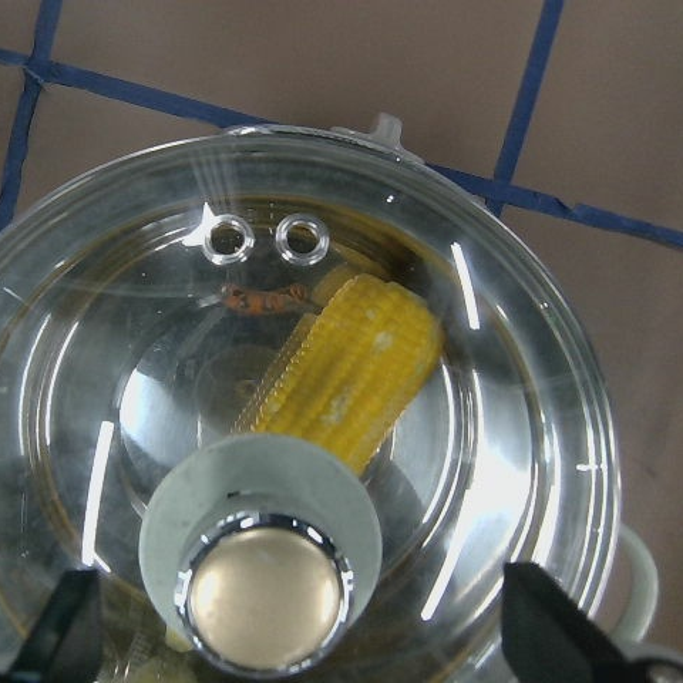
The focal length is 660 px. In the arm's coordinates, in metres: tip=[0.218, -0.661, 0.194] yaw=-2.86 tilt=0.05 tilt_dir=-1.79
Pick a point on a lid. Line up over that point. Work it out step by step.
Lid: pixel (290, 292)
Going straight down, the gripper lands at: (296, 579)
Offset right in the picture ≈ 0.012 m
Offset up in the picture ≈ 0.069 m
Picture right, in the arm's axes = (cos(yaw), sin(yaw)) = (cos(-2.86), sin(-2.86)) = (-0.961, -0.278)
Picture up, in the arm's axes = (-sin(yaw), cos(yaw)) = (0.278, -0.961)
Move = offset right × picture right + offset up × picture up = 0.012 × (-0.961, -0.278) + 0.069 × (0.278, -0.961) = (0.008, -0.070) m
Goal = tip + move = (0.218, -0.661) + (0.008, -0.070) = (0.226, -0.731) m
Length of the move = √(0.008² + (-0.070)²) = 0.070 m
Lined up before the move (within 0.02 m)? 0.070 ≥ 0.02, so no
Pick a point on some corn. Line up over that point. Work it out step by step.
Corn: pixel (353, 363)
Going straight down, the gripper lands at: (296, 579)
Offset right in the picture ≈ 0.031 m
Offset up in the picture ≈ 0.042 m
Picture right, in the arm's axes = (cos(yaw), sin(yaw)) = (cos(-2.86), sin(-2.86)) = (-0.961, -0.278)
Picture up, in the arm's axes = (-sin(yaw), cos(yaw)) = (0.278, -0.961)
Move = offset right × picture right + offset up × picture up = 0.031 × (-0.961, -0.278) + 0.042 × (0.278, -0.961) = (-0.018, -0.049) m
Goal = tip + move = (0.218, -0.661) + (-0.018, -0.049) = (0.200, -0.710) m
Length of the move = √((-0.018)² + (-0.049)²) = 0.052 m
Lined up before the move (within 0.02 m)? 0.052 ≥ 0.02, so no
